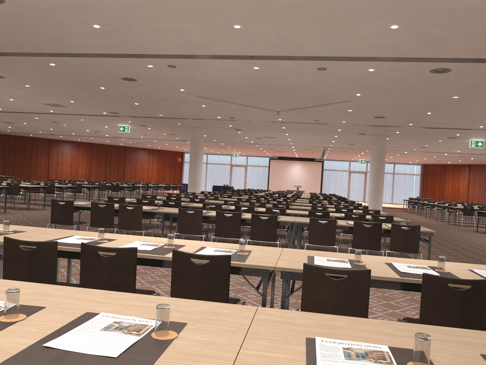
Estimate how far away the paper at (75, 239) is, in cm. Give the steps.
Endpoints: (54, 240), (97, 238)
Physical size ≈ 39.3 cm
Size in the image = √((97 − 54)² + (240 − 238)²) = 43 px
Focal length ≈ 420 px
Distance = focal length × physical size ÷ size in the image = 420 × 39.3 ÷ 43 = 383.9 cm
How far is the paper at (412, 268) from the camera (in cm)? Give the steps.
Endpoints: (391, 263), (439, 274)
Physical size ≈ 39.4 cm
Size in the image = √((439 − 391)² + (274 − 263)²) = 49 px
Distance = focal length × physical size ÷ size in the image = 420 × 39.4 ÷ 49 = 337.7 cm
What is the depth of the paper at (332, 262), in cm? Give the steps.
Endpoints: (314, 260), (349, 264)
Physical size ≈ 29.5 cm
Size in the image = √((349 − 314)² + (264 − 260)²) = 35 px
Distance = focal length × physical size ÷ size in the image = 420 × 29.5 ÷ 35 = 354.0 cm
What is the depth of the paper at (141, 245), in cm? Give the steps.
Endpoints: (119, 247), (164, 244)
Physical size ≈ 39.9 cm
Size in the image = √((164 − 119)² + (247 − 244)²) = 45 px
Distance = focal length × physical size ÷ size in the image = 420 × 39.9 ÷ 45 = 372.4 cm
